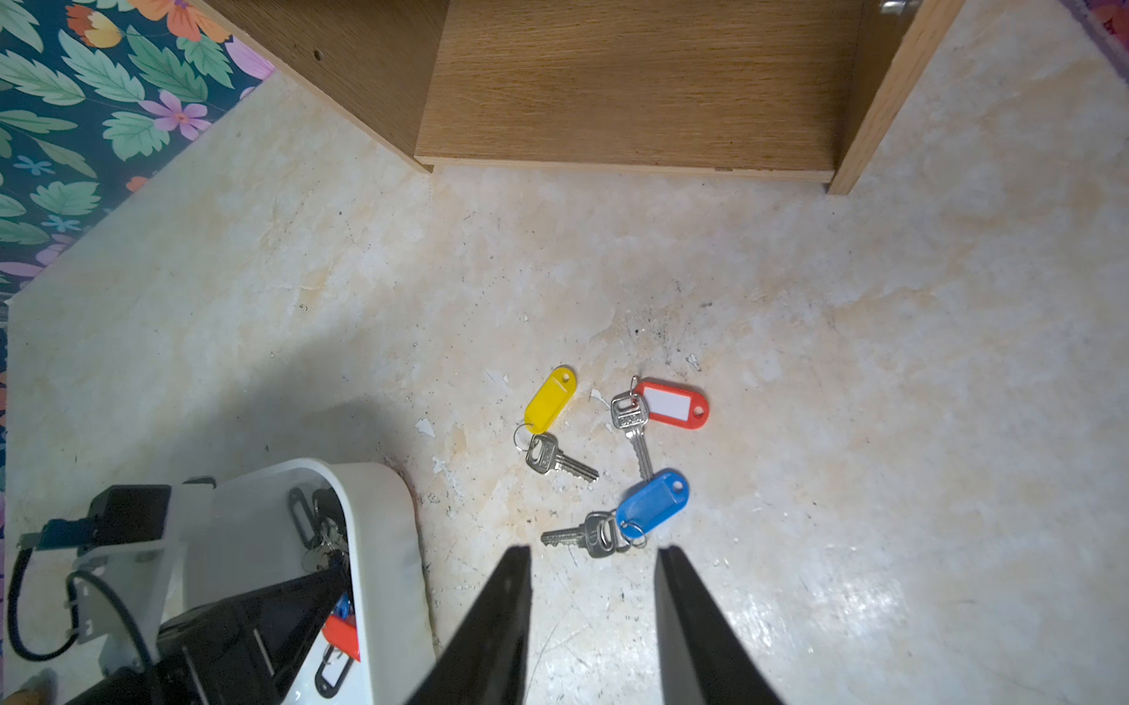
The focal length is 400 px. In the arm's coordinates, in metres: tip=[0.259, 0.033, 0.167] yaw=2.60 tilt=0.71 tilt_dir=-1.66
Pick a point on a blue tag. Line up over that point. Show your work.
Blue tag: pixel (656, 503)
Where the gripper would land: (669, 477)
Gap right in the picture ≈ -0.008 m
Gap up in the picture ≈ -0.014 m
Picture right, in the arm's axes = (cos(yaw), sin(yaw)) = (cos(2.60), sin(2.60)) = (-0.857, 0.516)
Picture up, in the arm's axes = (-sin(yaw), cos(yaw)) = (-0.516, -0.857)
Move = gap right · picture right + gap up · picture up = -0.008 · (-0.857, 0.516) + (-0.014) · (-0.516, -0.857) = (0.014, 0.008) m
Goal = tip + move = (0.259, 0.033) + (0.014, 0.008) = (0.273, 0.041) m
Length of the move = √(0.014² + 0.008²) = 0.016 m
Lined up to begin with (within 0.02 m)? 0.016 < 0.02, so yes
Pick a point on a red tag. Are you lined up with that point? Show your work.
Red tag: pixel (680, 407)
Where the gripper would land: (669, 477)
Gap right in the picture ≈ 0.008 m
Gap up in the picture ≈ 0.040 m
Picture right, in the arm's axes = (cos(yaw), sin(yaw)) = (cos(2.60), sin(2.60)) = (-0.857, 0.516)
Picture up, in the arm's axes = (-sin(yaw), cos(yaw)) = (-0.516, -0.857)
Move = gap right · picture right + gap up · picture up = 0.008 · (-0.857, 0.516) + 0.040 · (-0.516, -0.857) = (-0.027, -0.030) m
Goal = tip + move = (0.259, 0.033) + (-0.027, -0.030) = (0.232, 0.003) m
Length of the move = √((-0.027)² + (-0.030)²) = 0.040 m
Lined up (within 0.02 m)? 0.040 ≥ 0.02, so no
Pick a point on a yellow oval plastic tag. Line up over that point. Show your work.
Yellow oval plastic tag: pixel (558, 388)
Where the gripper would land: (669, 477)
Gap right in the picture ≈ -0.072 m
Gap up in the picture ≈ 0.052 m
Picture right, in the arm's axes = (cos(yaw), sin(yaw)) = (cos(2.60), sin(2.60)) = (-0.857, 0.516)
Picture up, in the arm's axes = (-sin(yaw), cos(yaw)) = (-0.516, -0.857)
Move = gap right · picture right + gap up · picture up = -0.072 · (-0.857, 0.516) + 0.052 · (-0.516, -0.857) = (0.035, -0.082) m
Goal = tip + move = (0.259, 0.033) + (0.035, -0.082) = (0.294, -0.049) m
Length of the move = √(0.035² + (-0.082)²) = 0.089 m
Lined up to begin with (within 0.02 m)? 0.089 ≥ 0.02, so no
